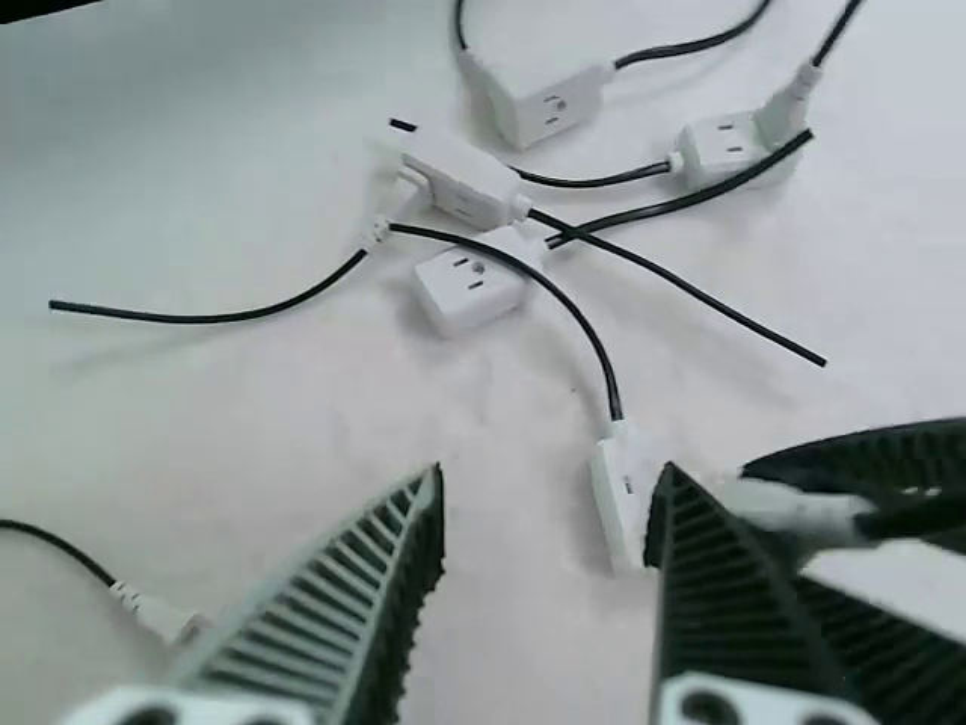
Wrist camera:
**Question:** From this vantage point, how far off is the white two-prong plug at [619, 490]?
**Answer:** 25.4 cm

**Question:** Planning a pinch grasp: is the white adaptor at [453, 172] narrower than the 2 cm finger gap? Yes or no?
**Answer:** No

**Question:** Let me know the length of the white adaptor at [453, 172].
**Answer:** 5.9 cm

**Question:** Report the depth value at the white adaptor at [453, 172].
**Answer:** 28.4 cm

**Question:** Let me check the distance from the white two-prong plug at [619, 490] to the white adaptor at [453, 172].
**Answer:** 14.5 cm

